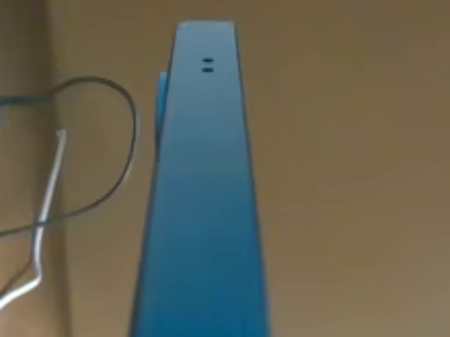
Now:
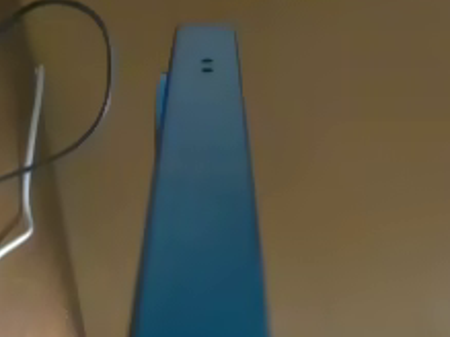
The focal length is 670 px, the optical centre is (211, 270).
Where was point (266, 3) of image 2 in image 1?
[274, 94]
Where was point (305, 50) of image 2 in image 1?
[306, 138]
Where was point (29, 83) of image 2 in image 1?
[51, 144]
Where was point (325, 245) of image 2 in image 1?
[312, 319]
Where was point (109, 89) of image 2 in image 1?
[125, 156]
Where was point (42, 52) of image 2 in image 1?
[66, 117]
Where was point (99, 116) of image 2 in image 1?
[112, 180]
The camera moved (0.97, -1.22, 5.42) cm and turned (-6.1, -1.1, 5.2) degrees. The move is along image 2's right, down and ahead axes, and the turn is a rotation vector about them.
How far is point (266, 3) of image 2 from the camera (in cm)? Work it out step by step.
Same point in image 1: (274, 94)
Lens distortion: small
Corrected for the turn = (274, 94) rotated by (6.1, 1.1, -5.2) degrees = (269, 9)
Shift in y = 9 − 3 = 6 px, too small to triangulate
Depth ≈ 80.2 cm
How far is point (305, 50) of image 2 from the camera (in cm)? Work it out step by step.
Same point in image 1: (306, 138)
Lens distortion: small
Corrected for the turn = (306, 138) rotated by (6.1, 1.1, -5.2) degrees = (306, 53)
Shift in y = 53 − 50 = 3 px, too small to triangulate
Depth ≈ 82.2 cm
